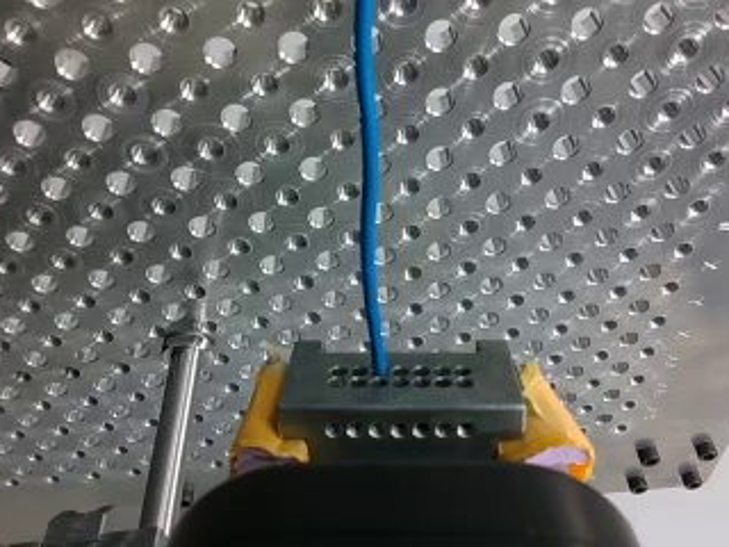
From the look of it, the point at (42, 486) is 13.8 inches from the camera.
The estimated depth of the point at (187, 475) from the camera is 13.7 inches.
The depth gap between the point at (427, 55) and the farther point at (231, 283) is 2.3 inches.
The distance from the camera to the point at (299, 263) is 9.8 inches.
